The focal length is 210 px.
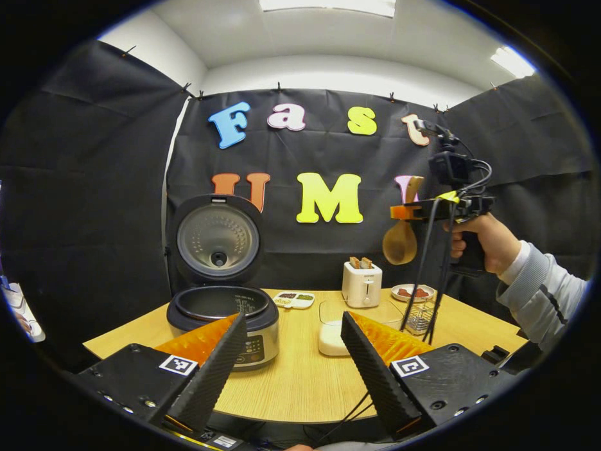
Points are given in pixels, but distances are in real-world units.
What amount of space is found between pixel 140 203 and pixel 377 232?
4.086ft

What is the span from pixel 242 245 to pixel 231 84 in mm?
1354

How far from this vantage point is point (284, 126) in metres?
1.033

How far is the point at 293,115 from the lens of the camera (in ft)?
3.394

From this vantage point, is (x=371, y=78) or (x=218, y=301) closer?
(x=218, y=301)

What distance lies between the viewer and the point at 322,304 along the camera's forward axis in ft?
2.339

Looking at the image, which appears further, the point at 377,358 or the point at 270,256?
the point at 270,256

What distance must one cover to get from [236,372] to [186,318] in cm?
16.4

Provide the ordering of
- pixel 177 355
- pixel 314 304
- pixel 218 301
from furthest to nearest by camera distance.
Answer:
pixel 314 304
pixel 218 301
pixel 177 355

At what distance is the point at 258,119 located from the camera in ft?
3.385

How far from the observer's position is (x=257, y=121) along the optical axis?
103.1 cm

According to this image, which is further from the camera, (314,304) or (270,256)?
(270,256)

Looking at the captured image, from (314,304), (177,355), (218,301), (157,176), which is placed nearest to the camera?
(177,355)

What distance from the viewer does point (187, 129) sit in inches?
38.99

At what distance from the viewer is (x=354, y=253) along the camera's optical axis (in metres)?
1.016

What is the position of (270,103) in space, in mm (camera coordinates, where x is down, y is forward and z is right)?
(-849, 1038, -185)

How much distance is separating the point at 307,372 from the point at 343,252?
2.488 ft

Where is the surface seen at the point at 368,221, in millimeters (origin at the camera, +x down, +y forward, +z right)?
(-25, 1023, 355)

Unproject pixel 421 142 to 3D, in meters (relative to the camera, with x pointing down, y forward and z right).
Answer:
(-0.579, 0.997, 0.735)

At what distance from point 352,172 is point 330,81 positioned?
78.5cm

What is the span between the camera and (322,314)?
2.046 feet

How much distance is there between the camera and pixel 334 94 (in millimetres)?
1022

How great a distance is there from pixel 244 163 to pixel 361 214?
0.690 m
